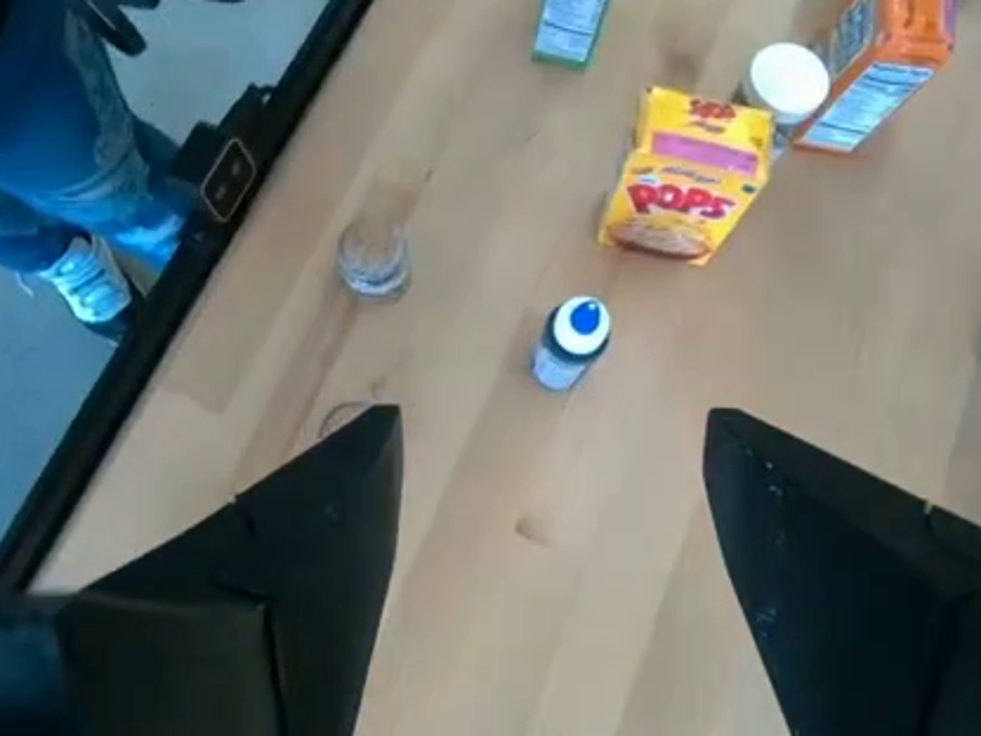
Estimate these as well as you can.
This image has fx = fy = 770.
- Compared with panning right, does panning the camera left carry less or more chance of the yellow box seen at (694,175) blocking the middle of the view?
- Less
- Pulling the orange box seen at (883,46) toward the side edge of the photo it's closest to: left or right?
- Right
